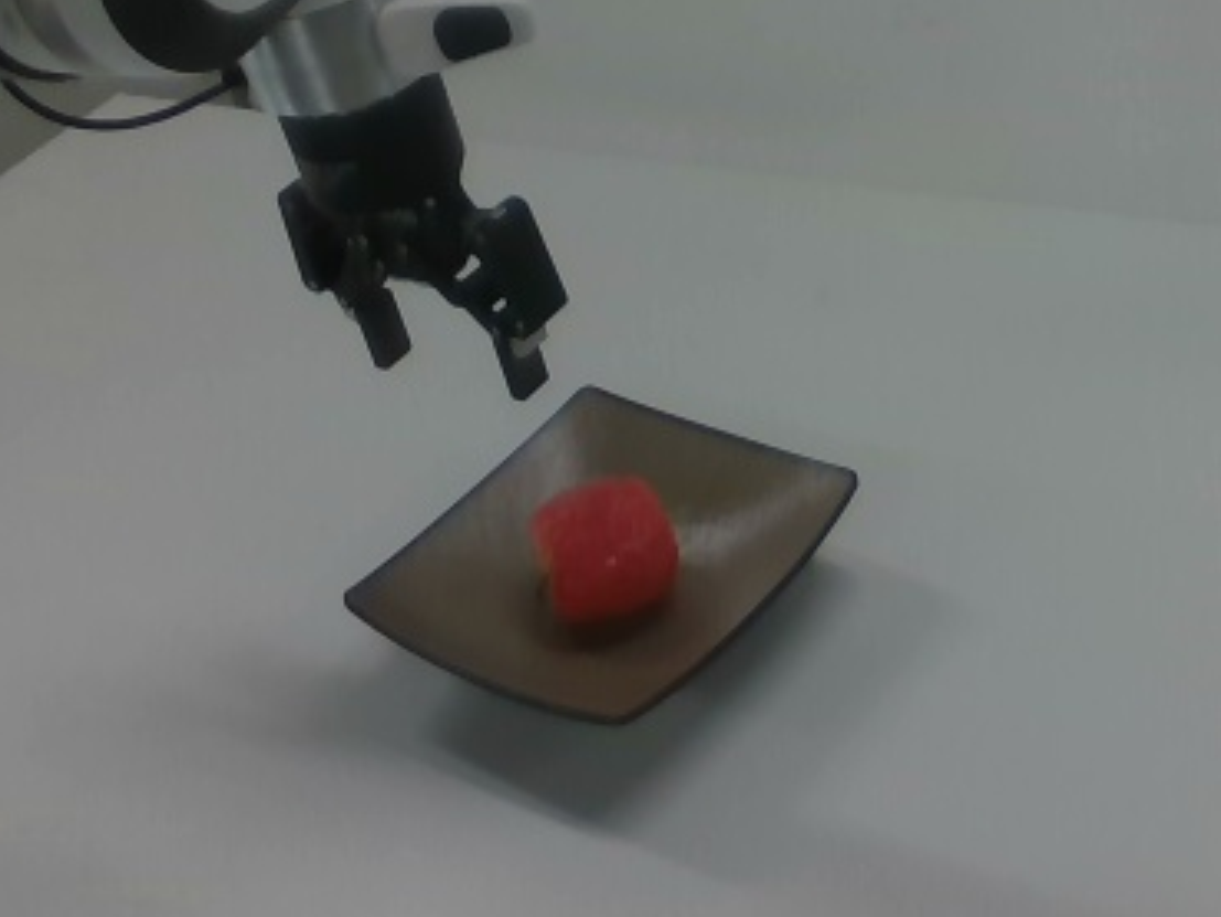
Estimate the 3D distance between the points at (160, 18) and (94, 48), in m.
0.033
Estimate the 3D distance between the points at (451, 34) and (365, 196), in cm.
8.5
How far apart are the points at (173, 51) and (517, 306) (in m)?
0.213
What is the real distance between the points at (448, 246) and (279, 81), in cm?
11.1
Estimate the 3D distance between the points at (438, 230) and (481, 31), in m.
0.099
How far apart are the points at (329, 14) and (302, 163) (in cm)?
8.6
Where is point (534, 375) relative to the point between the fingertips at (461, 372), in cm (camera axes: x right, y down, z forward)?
4.1, 0.0, -4.1
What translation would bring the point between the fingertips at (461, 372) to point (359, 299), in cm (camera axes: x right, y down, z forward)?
-5.0, -3.6, -0.4
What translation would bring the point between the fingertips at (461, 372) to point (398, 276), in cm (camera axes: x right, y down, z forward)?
-2.4, -4.7, -3.7
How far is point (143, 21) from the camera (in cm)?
74.5
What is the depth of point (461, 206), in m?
0.922
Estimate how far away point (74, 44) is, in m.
0.762
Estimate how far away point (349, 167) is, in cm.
88.5
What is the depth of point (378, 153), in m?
0.884
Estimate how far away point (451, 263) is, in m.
0.928
